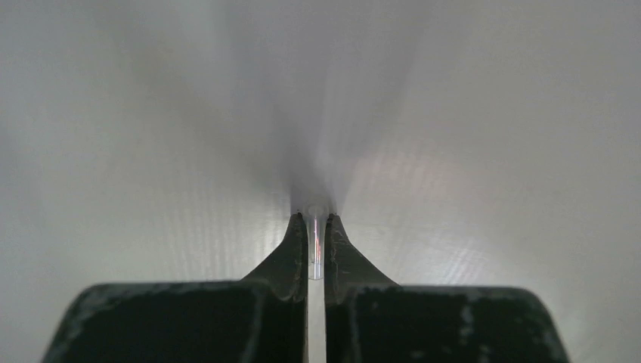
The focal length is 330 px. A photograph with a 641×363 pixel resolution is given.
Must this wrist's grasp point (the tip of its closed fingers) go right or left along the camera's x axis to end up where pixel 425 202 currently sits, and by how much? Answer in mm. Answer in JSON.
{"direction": "right", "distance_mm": 50}

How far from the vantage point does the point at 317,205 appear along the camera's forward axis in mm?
149

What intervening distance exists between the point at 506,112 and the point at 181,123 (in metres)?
0.127

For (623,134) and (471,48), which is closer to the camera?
(471,48)

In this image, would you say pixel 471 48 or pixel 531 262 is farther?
pixel 531 262

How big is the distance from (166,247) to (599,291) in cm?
25.0

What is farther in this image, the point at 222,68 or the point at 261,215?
the point at 261,215

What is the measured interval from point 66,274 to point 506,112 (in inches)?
8.75

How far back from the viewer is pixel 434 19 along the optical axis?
107 millimetres

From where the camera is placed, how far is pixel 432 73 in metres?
0.117

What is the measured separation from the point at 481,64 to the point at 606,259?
14.6 centimetres

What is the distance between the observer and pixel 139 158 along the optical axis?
0.131 meters

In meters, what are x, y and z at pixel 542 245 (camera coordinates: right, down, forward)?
(0.117, 0.033, 0.171)

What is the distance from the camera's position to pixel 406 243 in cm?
16.5

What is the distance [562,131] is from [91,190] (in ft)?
0.657

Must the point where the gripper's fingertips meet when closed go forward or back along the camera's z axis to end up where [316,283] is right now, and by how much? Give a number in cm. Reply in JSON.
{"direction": "back", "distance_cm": 5.6}

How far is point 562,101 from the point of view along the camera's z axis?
12.6cm

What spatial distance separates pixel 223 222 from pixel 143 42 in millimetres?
80

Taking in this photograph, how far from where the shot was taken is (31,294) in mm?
175

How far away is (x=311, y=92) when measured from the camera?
0.120 m

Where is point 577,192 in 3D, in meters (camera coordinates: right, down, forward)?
(0.120, 0.005, 0.151)

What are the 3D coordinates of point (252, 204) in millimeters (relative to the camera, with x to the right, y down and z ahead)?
(-32, 10, 147)

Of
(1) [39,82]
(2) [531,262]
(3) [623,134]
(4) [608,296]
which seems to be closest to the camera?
(1) [39,82]

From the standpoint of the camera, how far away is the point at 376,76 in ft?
0.384

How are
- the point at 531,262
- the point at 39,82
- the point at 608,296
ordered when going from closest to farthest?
the point at 39,82 → the point at 531,262 → the point at 608,296

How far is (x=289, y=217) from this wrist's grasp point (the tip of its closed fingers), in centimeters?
1.4

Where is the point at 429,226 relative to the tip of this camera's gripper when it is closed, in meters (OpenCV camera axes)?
(0.054, 0.004, 0.010)
